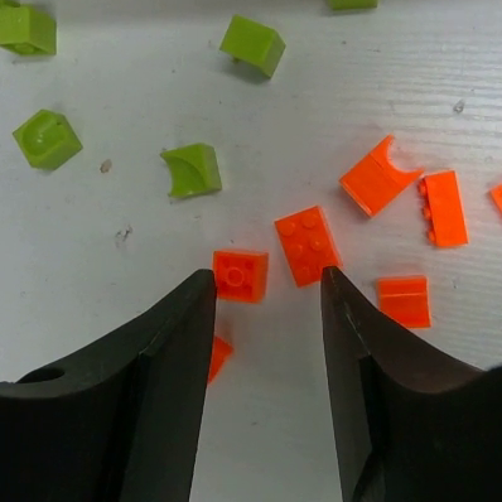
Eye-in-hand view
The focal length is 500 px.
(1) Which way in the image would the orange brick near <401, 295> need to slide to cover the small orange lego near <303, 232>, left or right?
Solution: left
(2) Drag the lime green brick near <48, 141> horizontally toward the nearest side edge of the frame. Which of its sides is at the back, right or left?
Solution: right
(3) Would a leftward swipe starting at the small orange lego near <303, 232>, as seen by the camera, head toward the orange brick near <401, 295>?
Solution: no
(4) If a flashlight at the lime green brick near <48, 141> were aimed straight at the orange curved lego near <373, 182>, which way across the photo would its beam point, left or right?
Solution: right
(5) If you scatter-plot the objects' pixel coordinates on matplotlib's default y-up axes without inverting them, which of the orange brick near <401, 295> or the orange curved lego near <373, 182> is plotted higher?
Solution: the orange brick
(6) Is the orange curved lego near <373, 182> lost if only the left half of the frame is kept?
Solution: yes
